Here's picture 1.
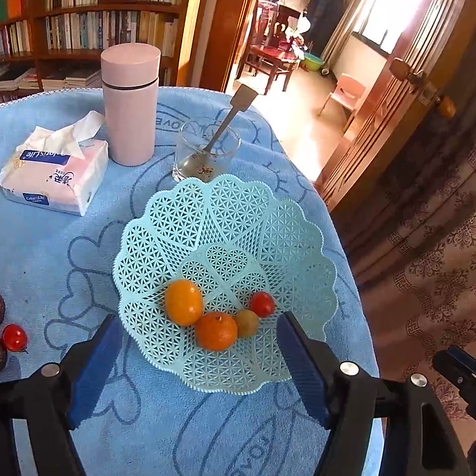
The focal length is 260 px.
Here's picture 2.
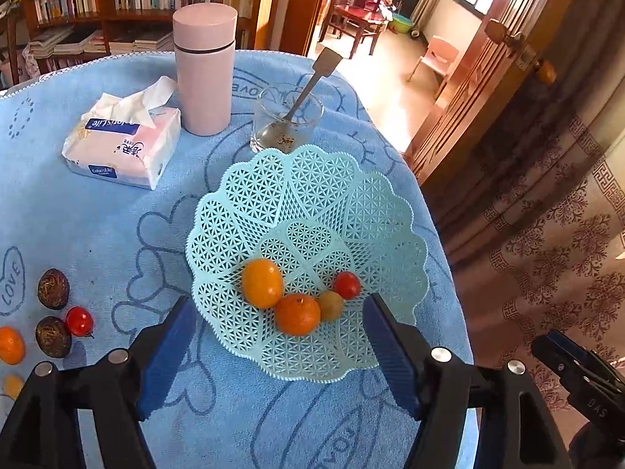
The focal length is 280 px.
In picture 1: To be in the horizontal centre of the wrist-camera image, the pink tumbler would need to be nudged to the right.
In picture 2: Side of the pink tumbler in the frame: left.
